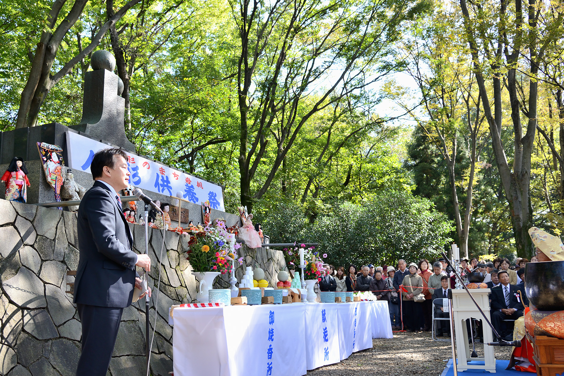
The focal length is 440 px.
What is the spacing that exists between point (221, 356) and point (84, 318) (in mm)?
1543

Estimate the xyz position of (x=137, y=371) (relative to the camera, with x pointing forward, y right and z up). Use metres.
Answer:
(4.47, -1.46, -1.86)

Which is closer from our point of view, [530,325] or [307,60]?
[530,325]

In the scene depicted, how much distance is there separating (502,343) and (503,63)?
835 centimetres

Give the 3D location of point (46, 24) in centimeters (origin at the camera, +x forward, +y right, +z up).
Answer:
(823, -441, 305)

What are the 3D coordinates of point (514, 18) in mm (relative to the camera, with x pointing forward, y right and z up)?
(10023, 5277, 3859)

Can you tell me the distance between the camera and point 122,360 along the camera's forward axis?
4336 mm

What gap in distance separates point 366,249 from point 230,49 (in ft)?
27.5

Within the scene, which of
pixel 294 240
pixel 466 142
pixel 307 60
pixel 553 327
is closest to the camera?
pixel 553 327

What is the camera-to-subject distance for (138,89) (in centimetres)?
1533

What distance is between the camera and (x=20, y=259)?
389 centimetres

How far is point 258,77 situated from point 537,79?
31.1 ft

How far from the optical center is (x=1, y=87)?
13.5 meters

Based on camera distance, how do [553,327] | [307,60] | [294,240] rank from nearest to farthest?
[553,327] → [307,60] → [294,240]

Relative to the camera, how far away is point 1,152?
20.0ft

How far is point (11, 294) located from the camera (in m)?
3.73

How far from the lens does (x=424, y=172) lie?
85.8 feet

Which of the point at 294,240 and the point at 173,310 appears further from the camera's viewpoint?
the point at 294,240

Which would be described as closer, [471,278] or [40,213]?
[40,213]

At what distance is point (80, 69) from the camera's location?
16734 mm

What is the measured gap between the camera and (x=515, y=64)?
970 cm

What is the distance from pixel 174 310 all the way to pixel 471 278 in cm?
415

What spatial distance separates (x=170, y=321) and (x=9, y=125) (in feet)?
38.2
